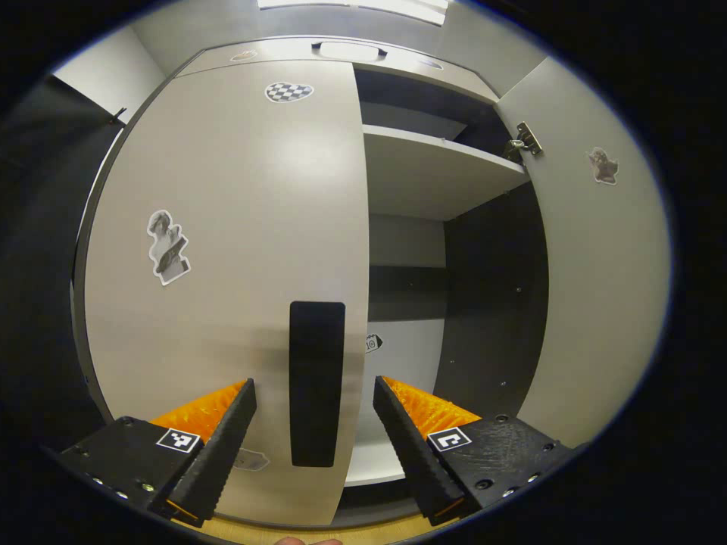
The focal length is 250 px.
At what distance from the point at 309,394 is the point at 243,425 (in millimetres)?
46

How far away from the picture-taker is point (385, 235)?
43.1 cm

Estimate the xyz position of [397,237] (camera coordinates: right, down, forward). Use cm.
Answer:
(6.4, -7.2, 43.7)

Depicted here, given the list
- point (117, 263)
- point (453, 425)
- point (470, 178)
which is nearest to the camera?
point (453, 425)

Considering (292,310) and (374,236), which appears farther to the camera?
(374,236)

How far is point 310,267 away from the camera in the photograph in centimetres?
14.9

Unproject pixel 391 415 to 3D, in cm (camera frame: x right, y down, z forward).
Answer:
(1.8, 8.3, 10.6)

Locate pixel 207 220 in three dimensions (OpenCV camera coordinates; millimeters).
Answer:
(-102, -41, 134)

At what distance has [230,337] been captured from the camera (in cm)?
13.2

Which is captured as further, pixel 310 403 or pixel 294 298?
pixel 294 298

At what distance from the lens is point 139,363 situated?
0.11 meters

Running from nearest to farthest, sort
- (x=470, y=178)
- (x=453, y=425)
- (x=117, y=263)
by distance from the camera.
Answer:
(x=453, y=425) → (x=117, y=263) → (x=470, y=178)

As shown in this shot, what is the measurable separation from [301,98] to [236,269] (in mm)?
186

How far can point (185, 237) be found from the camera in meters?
0.13

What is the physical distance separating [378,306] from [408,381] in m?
0.19

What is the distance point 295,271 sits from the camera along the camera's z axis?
146 millimetres

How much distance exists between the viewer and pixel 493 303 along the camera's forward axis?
328 millimetres

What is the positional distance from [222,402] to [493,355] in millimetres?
353

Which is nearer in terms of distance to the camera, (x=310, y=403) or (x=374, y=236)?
(x=310, y=403)

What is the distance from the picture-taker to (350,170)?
0.535ft

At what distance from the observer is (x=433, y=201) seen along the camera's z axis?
0.36 meters

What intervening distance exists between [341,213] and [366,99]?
0.27 m
